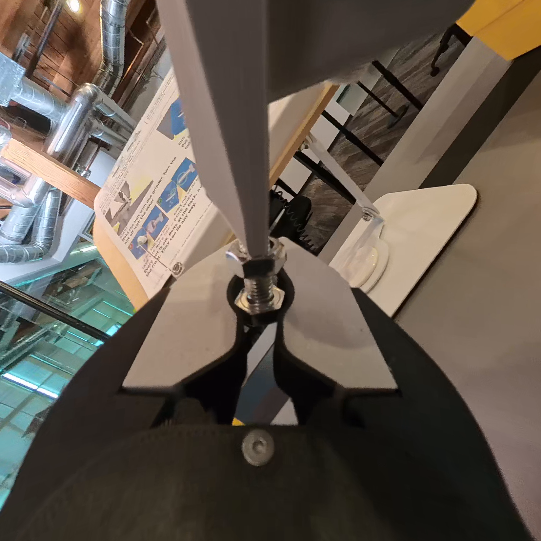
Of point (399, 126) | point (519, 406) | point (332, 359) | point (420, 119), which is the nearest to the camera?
point (332, 359)

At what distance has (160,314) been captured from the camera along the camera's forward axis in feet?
0.268

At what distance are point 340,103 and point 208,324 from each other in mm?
5302

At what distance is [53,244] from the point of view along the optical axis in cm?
348.0

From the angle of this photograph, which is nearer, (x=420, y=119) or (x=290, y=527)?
(x=290, y=527)

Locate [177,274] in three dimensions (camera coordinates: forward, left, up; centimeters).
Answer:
(22.9, 8.2, -0.3)

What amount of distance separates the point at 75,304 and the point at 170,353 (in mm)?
5949

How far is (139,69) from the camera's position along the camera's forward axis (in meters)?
3.484

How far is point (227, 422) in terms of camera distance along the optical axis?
0.616 feet

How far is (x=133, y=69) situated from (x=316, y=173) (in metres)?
3.293

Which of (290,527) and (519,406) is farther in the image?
(519,406)

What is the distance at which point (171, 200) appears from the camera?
0.930 ft

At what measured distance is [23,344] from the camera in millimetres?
4631

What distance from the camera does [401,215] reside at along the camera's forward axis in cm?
30.5

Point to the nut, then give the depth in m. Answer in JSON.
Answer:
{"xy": [268, 250], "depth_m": 0.076}

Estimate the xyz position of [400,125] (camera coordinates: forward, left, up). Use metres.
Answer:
(2.462, -1.194, 1.344)

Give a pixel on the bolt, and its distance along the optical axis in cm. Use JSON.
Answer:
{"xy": [260, 286], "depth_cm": 8.4}

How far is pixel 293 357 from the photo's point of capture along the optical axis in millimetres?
70

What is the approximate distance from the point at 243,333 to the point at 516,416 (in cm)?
15.0
